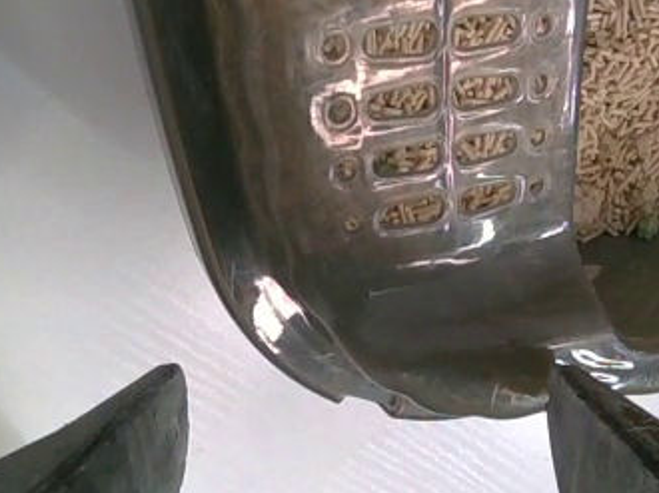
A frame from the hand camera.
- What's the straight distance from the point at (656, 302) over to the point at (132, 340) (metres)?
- 0.136m
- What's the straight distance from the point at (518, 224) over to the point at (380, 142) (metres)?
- 0.035m
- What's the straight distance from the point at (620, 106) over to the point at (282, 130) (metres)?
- 0.119m
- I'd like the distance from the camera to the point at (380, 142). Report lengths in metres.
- 0.130m
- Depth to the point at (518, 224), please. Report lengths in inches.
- 5.8in
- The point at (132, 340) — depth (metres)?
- 0.212m
